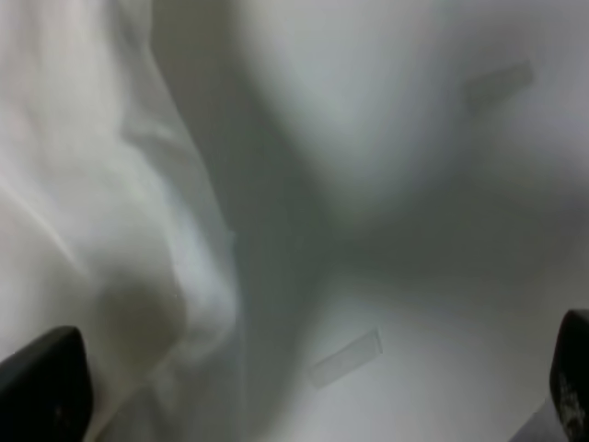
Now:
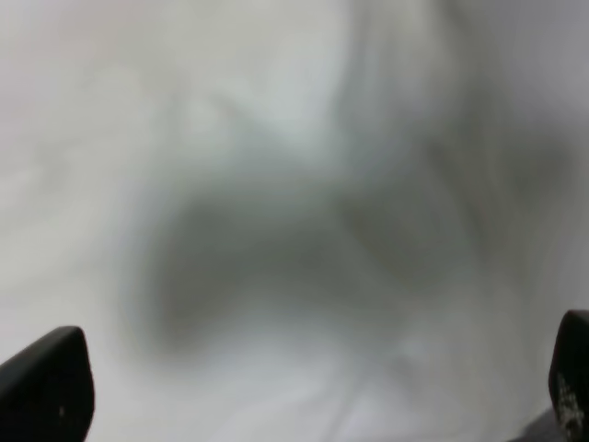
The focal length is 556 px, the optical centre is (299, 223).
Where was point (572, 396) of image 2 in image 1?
on the gripper
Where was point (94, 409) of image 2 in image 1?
on the gripper
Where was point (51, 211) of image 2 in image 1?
out of view
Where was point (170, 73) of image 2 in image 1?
out of view
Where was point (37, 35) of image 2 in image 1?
out of view
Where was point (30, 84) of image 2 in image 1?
out of view
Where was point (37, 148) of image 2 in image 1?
out of view
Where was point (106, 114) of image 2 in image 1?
out of view
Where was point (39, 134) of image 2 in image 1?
out of view
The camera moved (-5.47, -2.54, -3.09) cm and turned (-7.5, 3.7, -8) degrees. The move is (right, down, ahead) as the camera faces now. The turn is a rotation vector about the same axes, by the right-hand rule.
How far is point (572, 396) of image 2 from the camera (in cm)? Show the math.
Match in image 1: it moves with the camera, so can't triangulate
Depth by eye ≈ 9.2 cm
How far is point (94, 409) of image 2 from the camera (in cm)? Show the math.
Match in image 1: it moves with the camera, so can't triangulate
Depth by eye ≈ 9.2 cm
